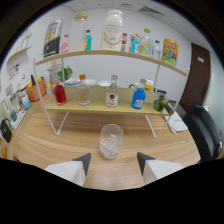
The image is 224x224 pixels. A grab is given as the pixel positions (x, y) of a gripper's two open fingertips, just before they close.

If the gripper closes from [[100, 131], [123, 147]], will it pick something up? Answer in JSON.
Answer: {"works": true}

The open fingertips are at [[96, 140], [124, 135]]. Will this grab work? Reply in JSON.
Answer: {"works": true}

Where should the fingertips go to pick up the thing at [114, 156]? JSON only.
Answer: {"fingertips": [[97, 136], [125, 140]]}

